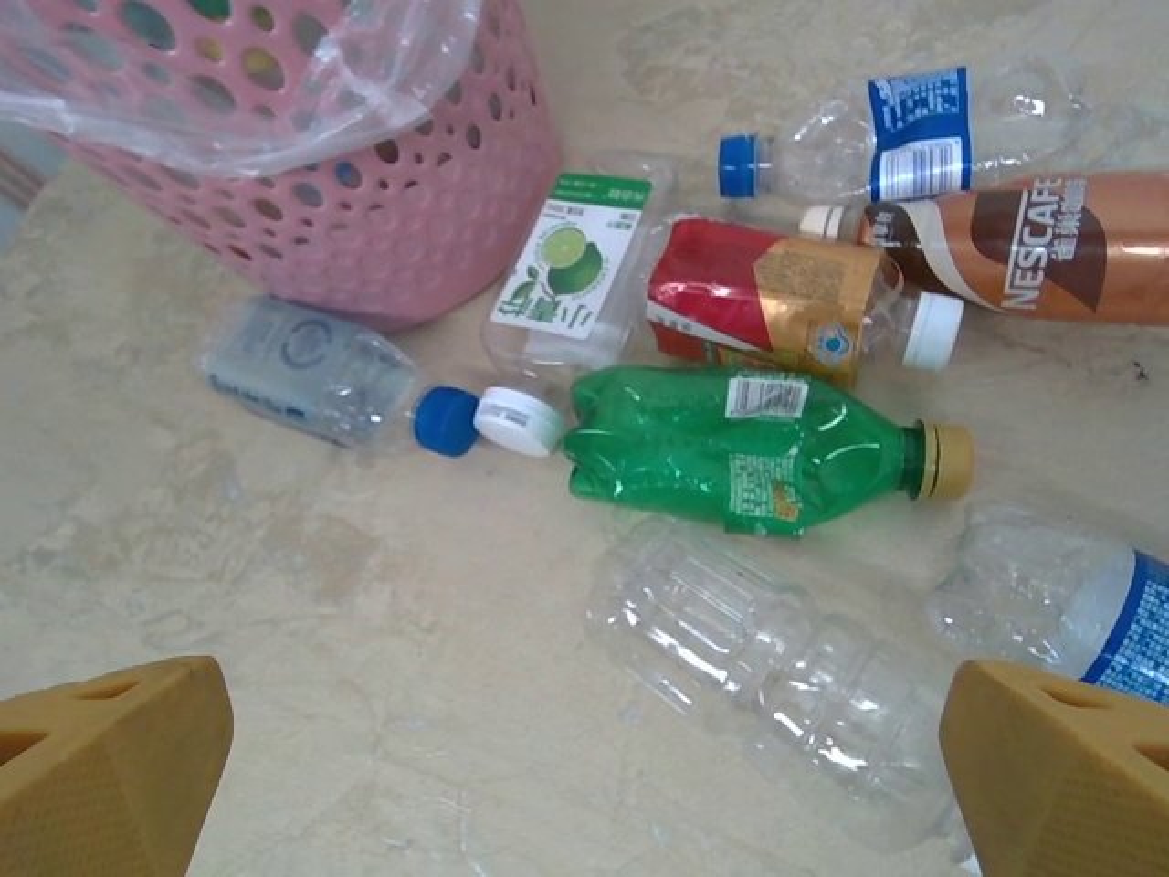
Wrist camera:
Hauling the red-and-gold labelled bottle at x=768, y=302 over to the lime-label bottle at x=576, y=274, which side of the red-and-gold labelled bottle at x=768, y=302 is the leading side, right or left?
left

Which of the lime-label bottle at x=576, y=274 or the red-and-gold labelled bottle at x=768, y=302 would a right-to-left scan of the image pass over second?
the lime-label bottle

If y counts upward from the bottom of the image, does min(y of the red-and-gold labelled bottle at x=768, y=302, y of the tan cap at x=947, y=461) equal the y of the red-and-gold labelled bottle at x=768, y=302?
no

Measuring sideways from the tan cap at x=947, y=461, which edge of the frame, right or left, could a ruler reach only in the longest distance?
left

